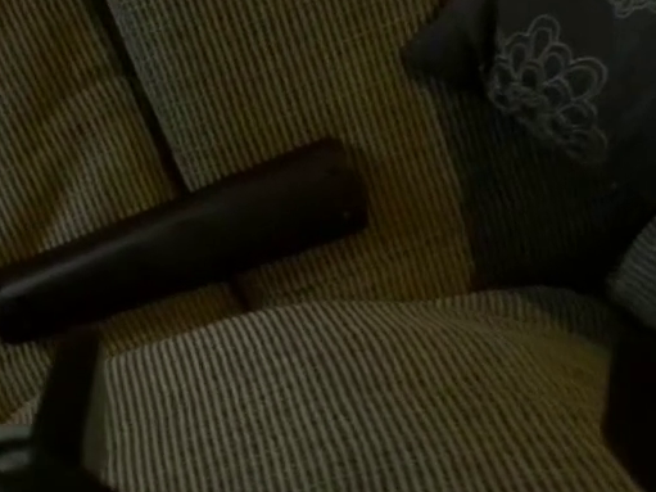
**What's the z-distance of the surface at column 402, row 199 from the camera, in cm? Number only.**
59.2

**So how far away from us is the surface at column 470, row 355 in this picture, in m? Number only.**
0.466

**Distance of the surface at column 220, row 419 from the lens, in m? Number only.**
0.448

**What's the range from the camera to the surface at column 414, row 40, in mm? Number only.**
568

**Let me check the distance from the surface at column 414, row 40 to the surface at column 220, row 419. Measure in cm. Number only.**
25.7

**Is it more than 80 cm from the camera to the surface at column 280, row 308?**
no

